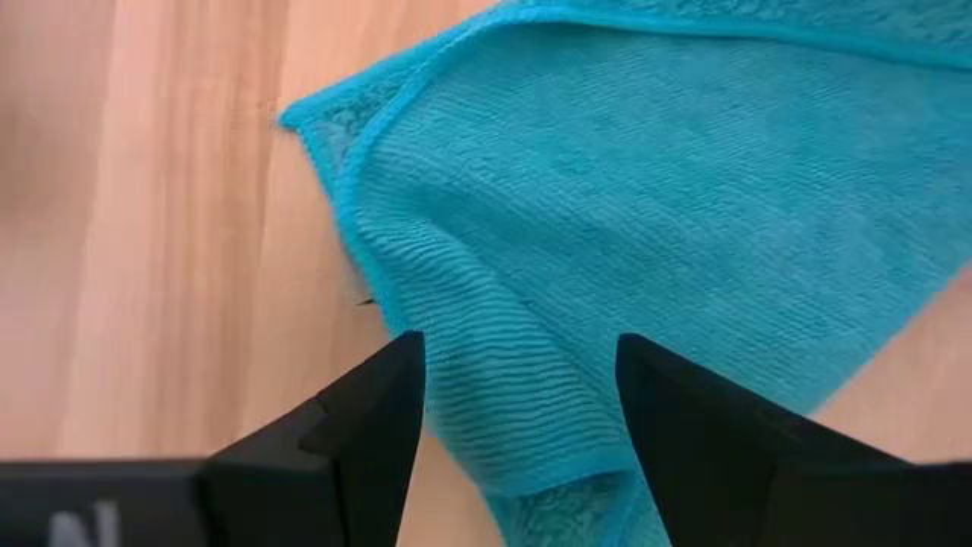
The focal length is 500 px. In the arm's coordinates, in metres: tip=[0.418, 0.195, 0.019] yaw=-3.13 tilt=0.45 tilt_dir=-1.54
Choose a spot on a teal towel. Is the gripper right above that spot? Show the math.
Teal towel: pixel (670, 169)
Spot straight below the gripper: (528, 354)
Error right in the image ≈ 0.040 m
Error up in the image ≈ 0.050 m
Image right, in the arm's axes = (cos(yaw), sin(yaw)) = (cos(-3.13), sin(-3.13)) = (-1.000, -0.012)
Image up, in the arm's axes = (-sin(yaw), cos(yaw)) = (0.012, -1.000)
Move = error right × image right + error up × image up = 0.040 × (-1.000, -0.012) + 0.050 × (0.012, -1.000) = (-0.039, -0.050) m
Goal = tip + move = (0.418, 0.195) + (-0.039, -0.050) = (0.379, 0.145) m
Distance to move = √((-0.039)² + (-0.050)²) = 0.063 m
Lined up (within 0.02 m)? 0.063 ≥ 0.02, so no
